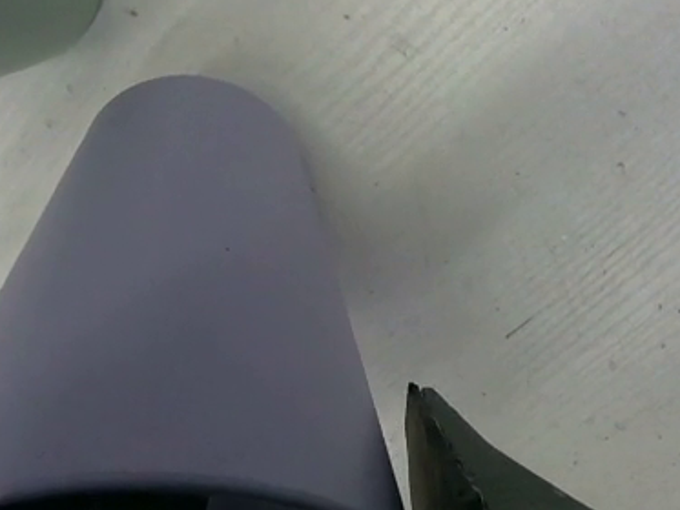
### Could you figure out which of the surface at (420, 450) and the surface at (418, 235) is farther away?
Probably the surface at (418, 235).

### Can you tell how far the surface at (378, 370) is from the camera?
Close to 222mm.

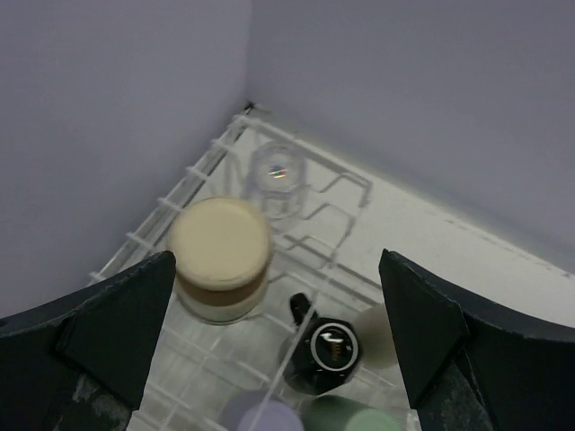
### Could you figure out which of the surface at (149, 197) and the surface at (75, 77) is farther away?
Probably the surface at (149, 197).

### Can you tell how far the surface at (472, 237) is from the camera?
Close to 645mm.

